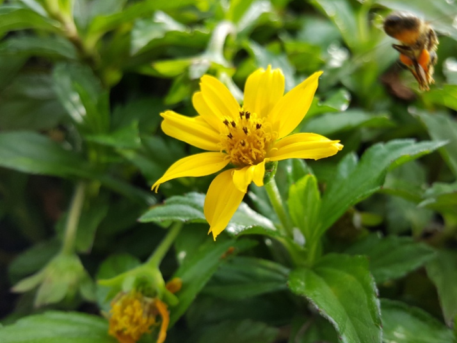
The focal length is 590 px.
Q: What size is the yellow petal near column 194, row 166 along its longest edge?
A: ~1.1cm
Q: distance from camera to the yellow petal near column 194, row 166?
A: ~8.2cm
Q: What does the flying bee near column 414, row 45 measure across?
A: ~0.6cm
